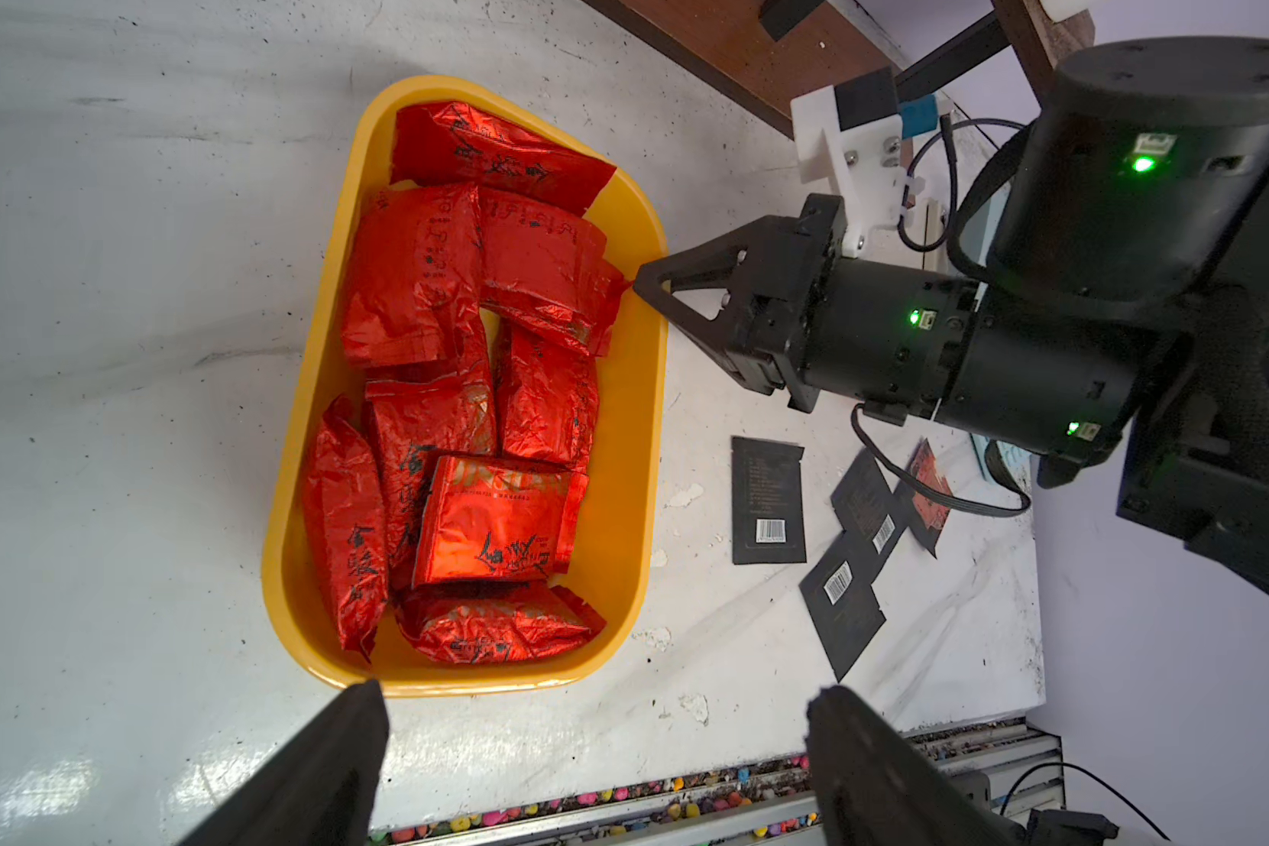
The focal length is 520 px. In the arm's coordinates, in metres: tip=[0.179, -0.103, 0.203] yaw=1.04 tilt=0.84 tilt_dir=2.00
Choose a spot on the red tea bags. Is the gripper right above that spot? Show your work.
Red tea bags: at (495, 518)
Spot straight below the gripper: (417, 611)
Gap right in the picture ≈ 0.034 m
Gap up in the picture ≈ 0.036 m
Picture right, in the arm's axes = (cos(yaw), sin(yaw)) = (cos(1.04), sin(1.04)) = (0.506, 0.862)
Picture up, in the arm's axes = (-sin(yaw), cos(yaw)) = (-0.862, 0.506)
Move = gap right × picture right + gap up × picture up = 0.034 × (0.506, 0.862) + 0.036 × (-0.862, 0.506) = (-0.014, 0.048) m
Goal = tip + move = (0.179, -0.103) + (-0.014, 0.048) = (0.165, -0.055) m
Distance to move = √((-0.014)² + 0.048²) = 0.050 m
Lined up (within 0.02 m)? 0.050 ≥ 0.02, so no
